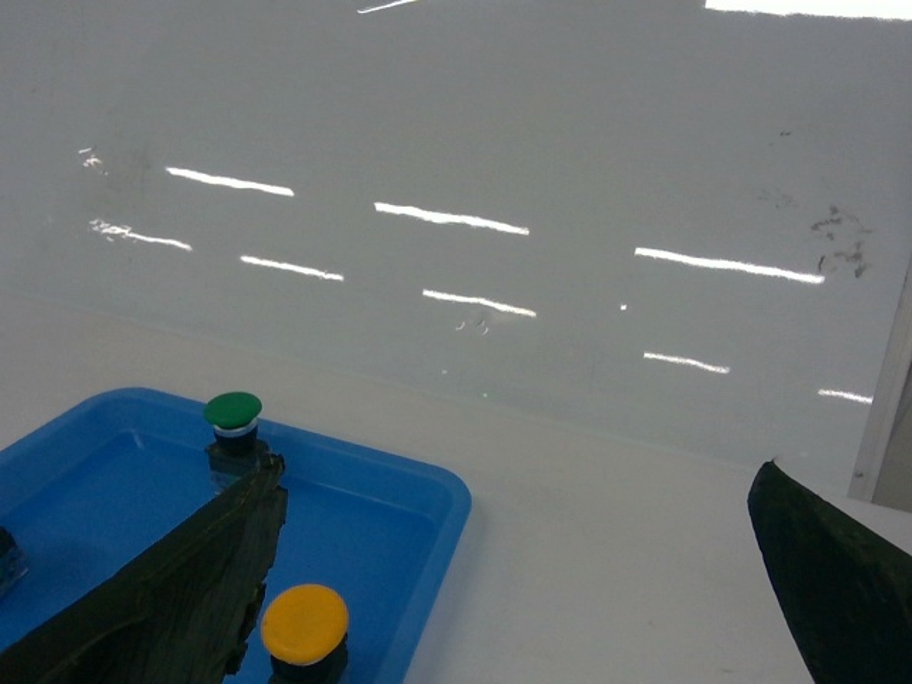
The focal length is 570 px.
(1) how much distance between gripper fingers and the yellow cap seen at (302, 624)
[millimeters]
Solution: 197 millimeters.
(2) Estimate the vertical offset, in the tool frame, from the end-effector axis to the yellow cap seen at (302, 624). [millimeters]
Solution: 161 millimeters down.
